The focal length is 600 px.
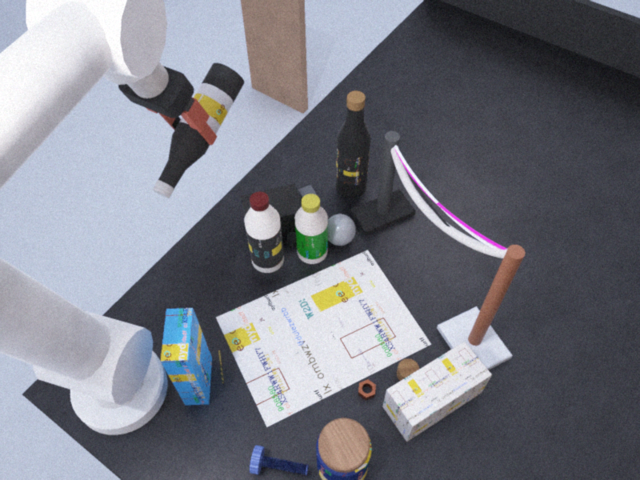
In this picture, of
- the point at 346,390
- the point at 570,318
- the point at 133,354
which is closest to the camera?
the point at 133,354

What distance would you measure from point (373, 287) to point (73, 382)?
0.503 metres

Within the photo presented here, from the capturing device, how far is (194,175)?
2324mm

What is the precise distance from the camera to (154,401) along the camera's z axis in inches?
35.79

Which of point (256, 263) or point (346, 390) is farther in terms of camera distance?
point (256, 263)

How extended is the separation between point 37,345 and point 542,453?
0.708 metres

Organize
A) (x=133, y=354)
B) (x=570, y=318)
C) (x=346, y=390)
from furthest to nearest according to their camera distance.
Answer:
(x=570, y=318)
(x=346, y=390)
(x=133, y=354)

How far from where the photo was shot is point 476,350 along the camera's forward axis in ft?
3.183

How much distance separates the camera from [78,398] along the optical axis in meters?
0.910

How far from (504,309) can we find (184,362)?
21.49 inches

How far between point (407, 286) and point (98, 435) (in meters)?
0.552

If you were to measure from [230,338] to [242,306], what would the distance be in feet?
0.197

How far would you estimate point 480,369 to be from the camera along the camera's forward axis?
35.02 inches

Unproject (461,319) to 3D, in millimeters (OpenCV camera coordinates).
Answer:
(235, 132, 1002)

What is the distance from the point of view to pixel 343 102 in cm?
132.0

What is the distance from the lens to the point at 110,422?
2.916 ft

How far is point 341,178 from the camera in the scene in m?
1.131

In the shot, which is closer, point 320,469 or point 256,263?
point 320,469

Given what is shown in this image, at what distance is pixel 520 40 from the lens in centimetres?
143.7

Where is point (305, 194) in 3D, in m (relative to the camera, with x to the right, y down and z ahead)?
(-0.028, -0.087, 1.142)

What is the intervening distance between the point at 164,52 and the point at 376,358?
7.223 ft

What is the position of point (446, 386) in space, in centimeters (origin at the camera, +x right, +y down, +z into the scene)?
(18.4, 21.3, 87.5)
